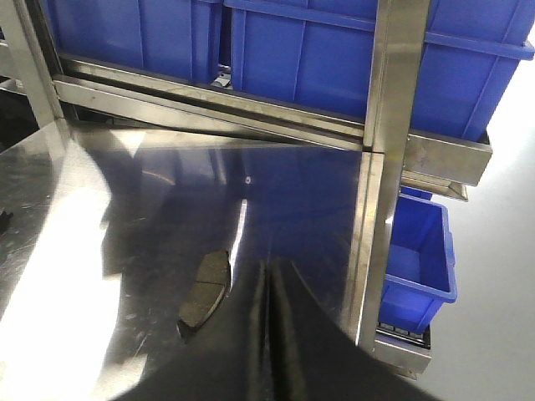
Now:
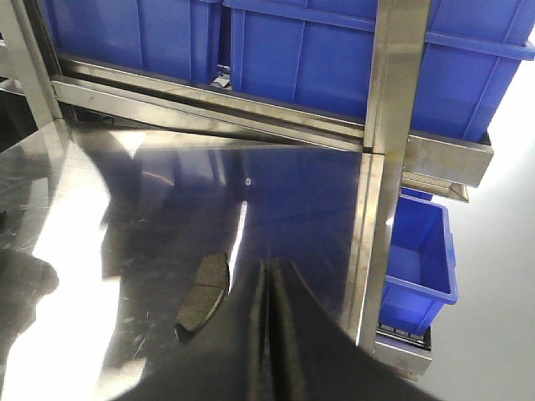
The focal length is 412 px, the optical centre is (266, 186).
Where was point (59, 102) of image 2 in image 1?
[61, 101]
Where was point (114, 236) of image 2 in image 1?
[116, 234]
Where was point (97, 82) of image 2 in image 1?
[99, 82]
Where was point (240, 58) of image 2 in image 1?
[241, 58]
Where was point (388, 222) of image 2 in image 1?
[387, 221]
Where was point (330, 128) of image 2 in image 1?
[330, 127]
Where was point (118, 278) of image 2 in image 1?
[119, 276]
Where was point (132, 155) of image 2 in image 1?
[133, 155]
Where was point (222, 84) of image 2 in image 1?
[223, 84]
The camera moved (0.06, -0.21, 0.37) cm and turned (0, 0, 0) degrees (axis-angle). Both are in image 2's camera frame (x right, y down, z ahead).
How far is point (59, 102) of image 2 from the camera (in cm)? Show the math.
Match in image 1: (61, 101)
Lens distortion: small
With the camera's turn undone = (61, 101) rotated by (0, 0, 0) degrees = (61, 101)
Parallax in x = 61 - 59 = 2 px, too small to triangulate
Depth by eye ≈ 78.0 cm
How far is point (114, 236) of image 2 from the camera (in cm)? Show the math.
Match in image 1: (116, 234)
Lens distortion: small
With the camera's turn undone = (116, 234) rotated by (0, 0, 0) degrees = (116, 234)
Parallax in x = 116 - 114 = 2 px, too small to triangulate
Depth by eye ≈ 50.2 cm
